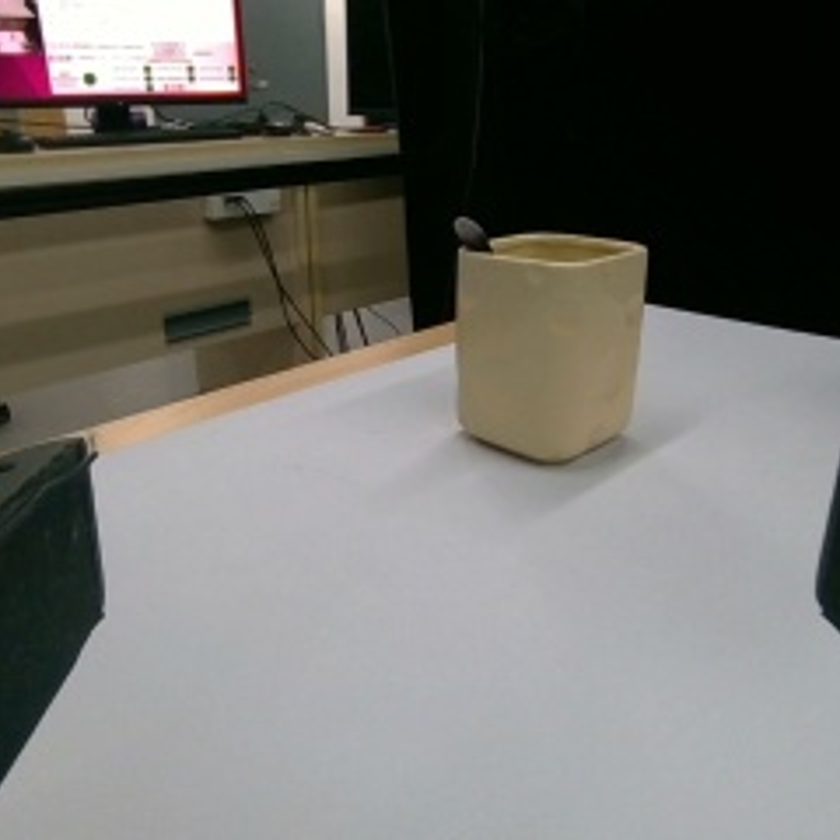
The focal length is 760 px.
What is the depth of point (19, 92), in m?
1.621
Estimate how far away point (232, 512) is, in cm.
37.5
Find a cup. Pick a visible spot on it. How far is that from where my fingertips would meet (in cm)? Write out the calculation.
Where the fingertips would meet: at (440, 470), depth ~ 11.4 cm
Cup: at (551, 288), depth ~ 36.8 cm
Ahead = object depth - fingertip depth = 36.8 - 11.4 = 25.4 cm
Right of the fingertips ~ 7.5 cm
Down from the fingertips ~ -7.1 cm
Distance = sqrt(ahead**2 + right**2 + down**2) = sqrt(25.4**2 + 7.5**2 + (-7.1)**2) = 27.4 cm
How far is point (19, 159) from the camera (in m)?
1.318
